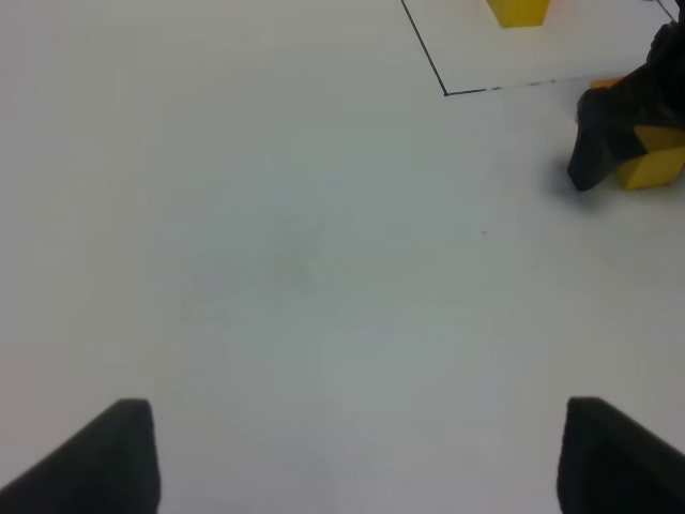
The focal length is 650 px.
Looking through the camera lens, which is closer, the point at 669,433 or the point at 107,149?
the point at 669,433

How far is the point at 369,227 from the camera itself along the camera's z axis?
0.448 meters

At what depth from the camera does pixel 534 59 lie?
55.4 cm

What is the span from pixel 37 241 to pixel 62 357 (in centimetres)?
9.4

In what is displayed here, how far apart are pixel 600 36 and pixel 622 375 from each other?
0.326 m

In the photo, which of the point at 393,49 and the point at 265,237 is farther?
the point at 393,49

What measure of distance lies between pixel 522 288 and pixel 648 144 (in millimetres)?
121

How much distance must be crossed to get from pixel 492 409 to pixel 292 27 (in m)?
0.380

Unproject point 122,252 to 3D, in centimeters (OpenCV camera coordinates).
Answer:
(-14.6, -0.1, 43.6)

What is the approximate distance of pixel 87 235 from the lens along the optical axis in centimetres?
44.5

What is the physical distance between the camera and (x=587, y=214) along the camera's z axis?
454mm

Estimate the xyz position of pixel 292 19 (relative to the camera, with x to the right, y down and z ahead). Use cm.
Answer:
(-4.4, -20.9, 58.7)

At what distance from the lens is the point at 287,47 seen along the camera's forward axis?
0.563 meters

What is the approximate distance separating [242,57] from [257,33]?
0.035 meters

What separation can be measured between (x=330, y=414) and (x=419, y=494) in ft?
0.209

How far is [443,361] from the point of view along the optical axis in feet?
1.275

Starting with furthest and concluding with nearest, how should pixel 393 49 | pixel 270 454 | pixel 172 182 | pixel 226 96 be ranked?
pixel 393 49, pixel 226 96, pixel 172 182, pixel 270 454

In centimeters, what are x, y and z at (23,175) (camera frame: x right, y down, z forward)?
(-23.1, -5.7, 47.7)

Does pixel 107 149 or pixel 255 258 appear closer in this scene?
pixel 255 258

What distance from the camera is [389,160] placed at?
0.486m

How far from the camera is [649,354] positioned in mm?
391

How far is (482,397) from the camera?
0.375 metres

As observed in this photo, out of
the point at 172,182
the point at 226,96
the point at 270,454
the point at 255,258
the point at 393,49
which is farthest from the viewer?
the point at 393,49
